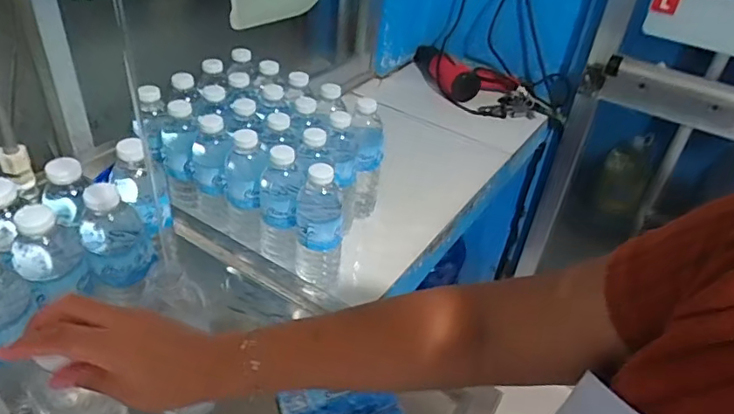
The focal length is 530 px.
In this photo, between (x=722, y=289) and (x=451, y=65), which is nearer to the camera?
(x=722, y=289)

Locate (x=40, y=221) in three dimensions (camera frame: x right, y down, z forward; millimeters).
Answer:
(-293, 13, 481)

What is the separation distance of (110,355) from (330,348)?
0.154 m

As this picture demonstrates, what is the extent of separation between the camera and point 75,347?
352 millimetres

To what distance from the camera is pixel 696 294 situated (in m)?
0.256

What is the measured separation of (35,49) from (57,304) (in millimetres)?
447

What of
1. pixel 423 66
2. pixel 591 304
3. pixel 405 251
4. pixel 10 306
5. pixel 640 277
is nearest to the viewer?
pixel 640 277

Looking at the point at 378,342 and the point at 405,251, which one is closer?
the point at 378,342

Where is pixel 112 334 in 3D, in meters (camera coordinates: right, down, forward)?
(-0.176, 0.088, 0.369)

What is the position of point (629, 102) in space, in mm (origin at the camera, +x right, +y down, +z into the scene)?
(562, -223, 1137)

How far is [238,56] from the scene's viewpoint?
0.900 m

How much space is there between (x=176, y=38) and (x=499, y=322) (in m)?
0.880

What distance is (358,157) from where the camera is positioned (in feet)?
2.632

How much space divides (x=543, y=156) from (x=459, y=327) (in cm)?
102.0

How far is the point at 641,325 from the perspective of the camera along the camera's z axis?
292 mm

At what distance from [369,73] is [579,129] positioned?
525 mm

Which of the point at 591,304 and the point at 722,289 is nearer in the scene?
the point at 722,289

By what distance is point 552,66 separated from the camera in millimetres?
1262

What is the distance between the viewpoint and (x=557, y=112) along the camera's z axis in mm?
1260

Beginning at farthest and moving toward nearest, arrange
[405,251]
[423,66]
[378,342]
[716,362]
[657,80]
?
[423,66] → [657,80] → [405,251] → [378,342] → [716,362]

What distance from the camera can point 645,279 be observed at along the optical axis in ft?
0.970

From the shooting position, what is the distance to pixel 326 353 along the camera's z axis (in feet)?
1.354

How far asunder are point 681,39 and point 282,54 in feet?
2.752
